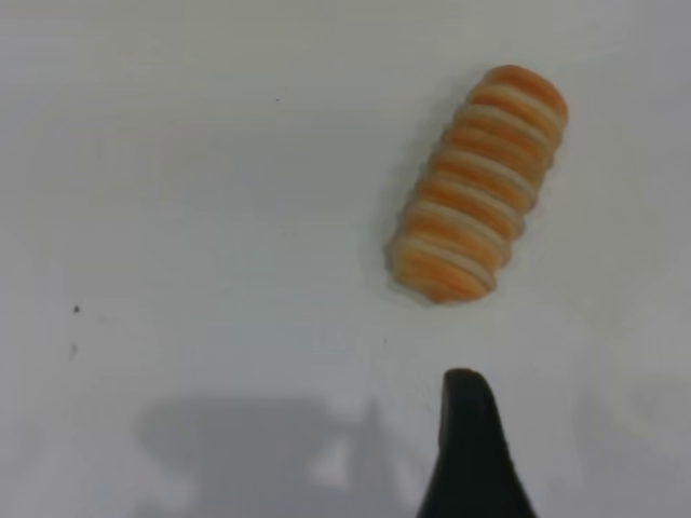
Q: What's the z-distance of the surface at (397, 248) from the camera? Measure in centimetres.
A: 32.2 centimetres
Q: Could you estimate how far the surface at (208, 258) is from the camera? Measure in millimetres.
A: 340 millimetres
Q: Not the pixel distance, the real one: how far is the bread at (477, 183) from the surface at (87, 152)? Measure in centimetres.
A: 20.3 centimetres
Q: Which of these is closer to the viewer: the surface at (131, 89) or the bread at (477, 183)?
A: the bread at (477, 183)
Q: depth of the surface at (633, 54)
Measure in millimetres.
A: 385 millimetres
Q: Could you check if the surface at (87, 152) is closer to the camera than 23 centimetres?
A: no
